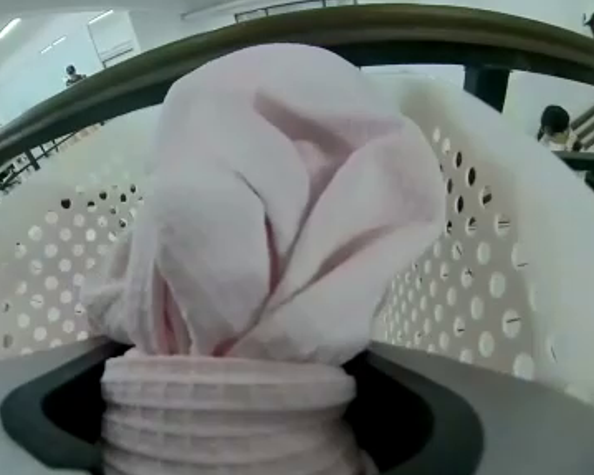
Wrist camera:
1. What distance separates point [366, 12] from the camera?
About 0.245 metres
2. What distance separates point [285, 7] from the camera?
About 5.231 metres
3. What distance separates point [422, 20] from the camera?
About 0.244 metres
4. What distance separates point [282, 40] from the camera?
About 0.257 metres
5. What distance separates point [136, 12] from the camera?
About 2.977 metres
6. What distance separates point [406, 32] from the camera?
About 0.253 metres
